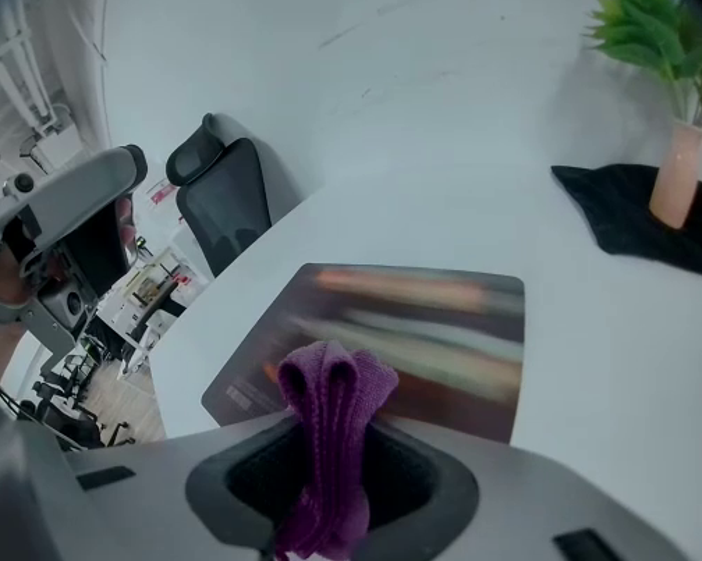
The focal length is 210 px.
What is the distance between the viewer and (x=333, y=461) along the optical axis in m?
0.075

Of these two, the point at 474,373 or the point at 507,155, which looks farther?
the point at 507,155

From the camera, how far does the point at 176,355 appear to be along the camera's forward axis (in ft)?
0.802

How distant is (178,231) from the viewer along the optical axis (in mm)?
1098

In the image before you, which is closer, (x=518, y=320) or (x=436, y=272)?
(x=518, y=320)

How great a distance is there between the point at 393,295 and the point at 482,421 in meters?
0.115

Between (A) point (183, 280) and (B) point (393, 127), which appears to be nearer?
(B) point (393, 127)

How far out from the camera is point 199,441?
55mm

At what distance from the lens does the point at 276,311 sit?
22.4 centimetres

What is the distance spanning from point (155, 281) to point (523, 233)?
5.396m

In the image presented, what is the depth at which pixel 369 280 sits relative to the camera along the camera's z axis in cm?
20.6

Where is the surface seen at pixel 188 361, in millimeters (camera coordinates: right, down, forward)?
(-217, 103, 223)

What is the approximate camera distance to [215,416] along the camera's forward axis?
0.143m

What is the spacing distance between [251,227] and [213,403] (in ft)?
2.253

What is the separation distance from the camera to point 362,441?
7.9 cm

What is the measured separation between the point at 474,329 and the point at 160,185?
5.369 feet

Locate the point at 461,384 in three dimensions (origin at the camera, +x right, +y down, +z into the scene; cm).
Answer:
(6.7, 6.1, 10.8)

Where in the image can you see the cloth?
[336,396]
